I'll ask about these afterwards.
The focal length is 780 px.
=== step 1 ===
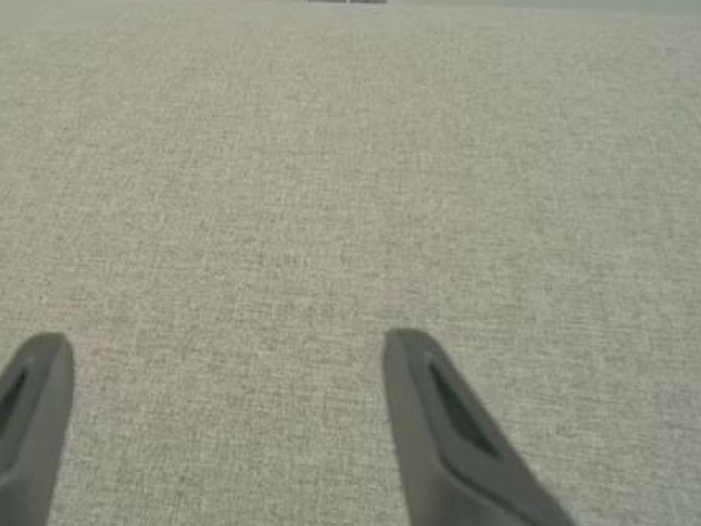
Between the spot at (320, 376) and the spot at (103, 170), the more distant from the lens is the spot at (103, 170).
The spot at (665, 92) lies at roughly 36.9 cm from the camera.
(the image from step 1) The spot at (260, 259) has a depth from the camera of 26.3 cm.
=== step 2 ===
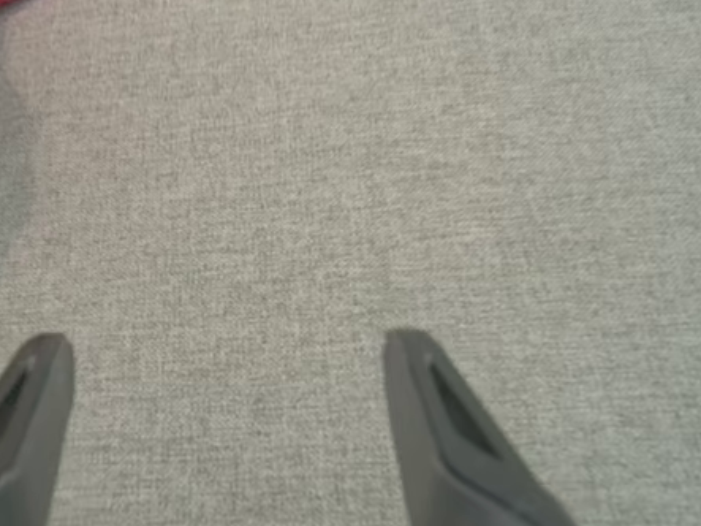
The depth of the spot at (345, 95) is 20.7 cm.
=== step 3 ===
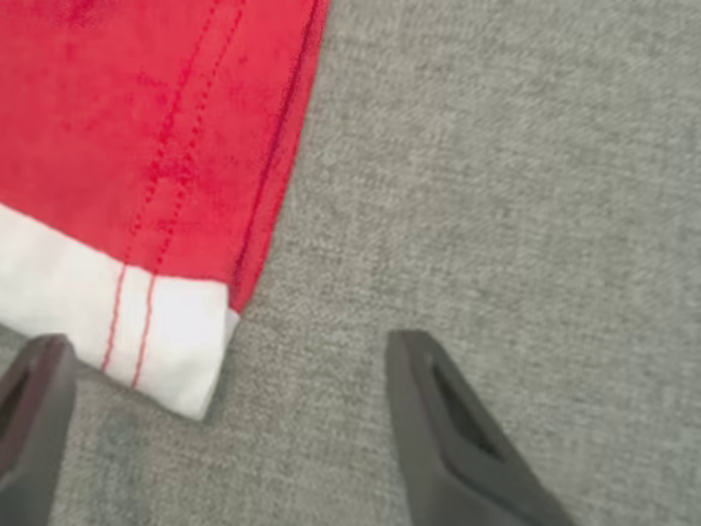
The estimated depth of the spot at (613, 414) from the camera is 12.7 cm.
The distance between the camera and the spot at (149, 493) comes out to 12.4 cm.
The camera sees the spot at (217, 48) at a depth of 13.7 cm.
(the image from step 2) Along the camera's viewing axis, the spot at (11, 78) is 21.6 cm out.
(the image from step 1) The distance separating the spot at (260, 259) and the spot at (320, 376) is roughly 5.2 cm.
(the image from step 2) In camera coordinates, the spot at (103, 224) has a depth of 18.6 cm.
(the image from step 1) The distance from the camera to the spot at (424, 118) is 33.5 cm.
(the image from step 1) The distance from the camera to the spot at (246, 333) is 23.9 cm.
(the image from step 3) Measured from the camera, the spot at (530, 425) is 12.6 cm away.
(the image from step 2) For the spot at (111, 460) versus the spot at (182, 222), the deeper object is the spot at (182, 222).
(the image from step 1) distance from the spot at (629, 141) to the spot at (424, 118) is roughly 7.8 cm
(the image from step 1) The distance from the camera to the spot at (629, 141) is 33.1 cm.
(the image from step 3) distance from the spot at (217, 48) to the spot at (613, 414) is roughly 8.8 cm
